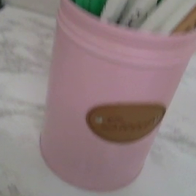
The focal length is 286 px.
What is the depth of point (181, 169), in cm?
27.8
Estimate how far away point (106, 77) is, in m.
0.18
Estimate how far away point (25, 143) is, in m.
0.27
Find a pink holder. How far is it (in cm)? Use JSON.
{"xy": [114, 110], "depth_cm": 19.1}
